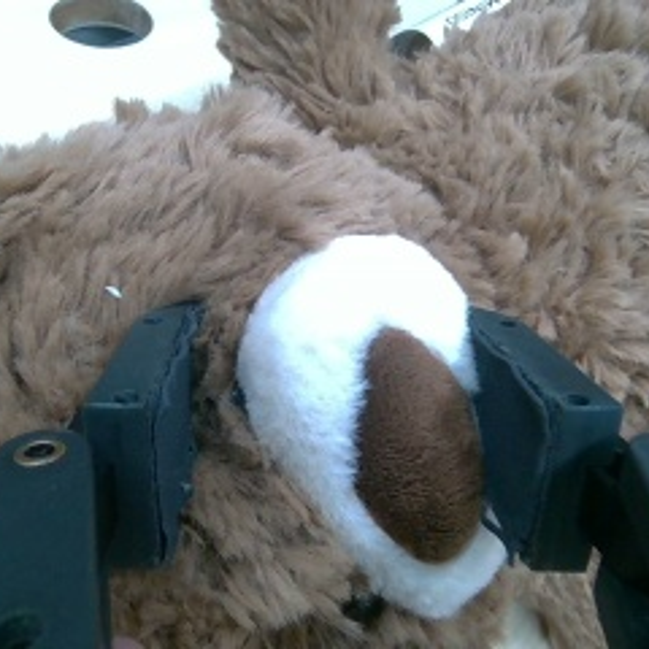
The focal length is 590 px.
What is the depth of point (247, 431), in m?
0.10
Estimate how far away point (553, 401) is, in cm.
7.7
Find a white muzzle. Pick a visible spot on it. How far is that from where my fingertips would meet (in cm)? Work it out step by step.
Where the fingertips would meet: at (323, 363), depth ≈ 11.4 cm
White muzzle: at (336, 325), depth ≈ 9.5 cm
Forward = object depth − fingertip depth = 9.5 − 11.4 = -1.9 cm
Right of the fingertips ≈ 0.1 cm
Down from the fingertips ≈ -0.7 cm
Total distance = √(forward² + right² + down²) = √((-1.9)² + 0.1² + (-0.7)²) = 2.0 cm
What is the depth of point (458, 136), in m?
0.16
